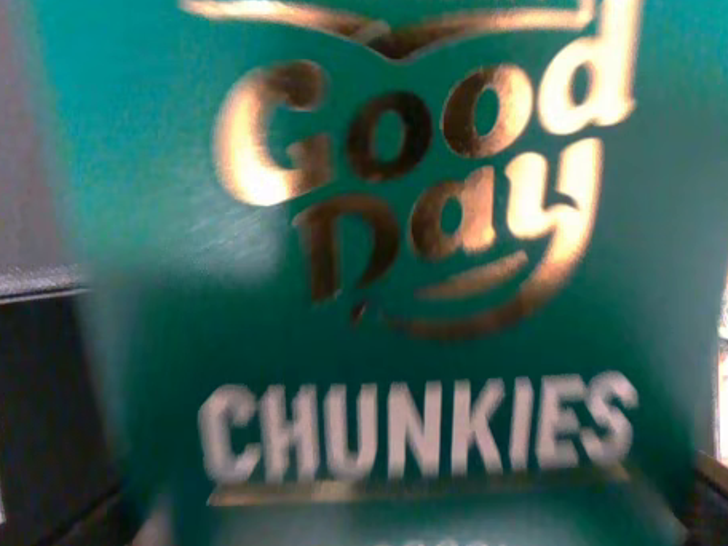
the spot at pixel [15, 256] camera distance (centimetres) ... 12.3
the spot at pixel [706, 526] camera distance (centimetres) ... 6.6
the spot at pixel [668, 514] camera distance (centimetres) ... 6.4
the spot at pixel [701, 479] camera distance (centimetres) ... 6.9
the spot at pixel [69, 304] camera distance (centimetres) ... 12.8
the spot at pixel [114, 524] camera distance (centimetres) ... 7.0
